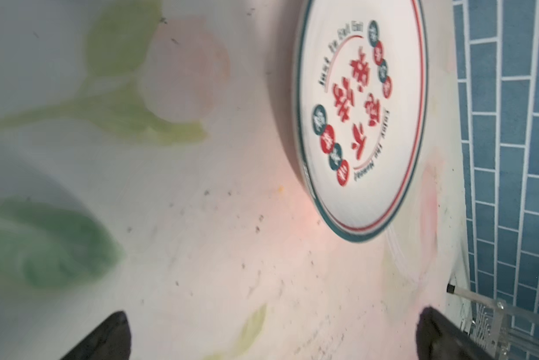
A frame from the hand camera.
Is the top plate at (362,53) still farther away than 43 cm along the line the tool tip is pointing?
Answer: No.
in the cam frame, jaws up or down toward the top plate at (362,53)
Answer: Up.
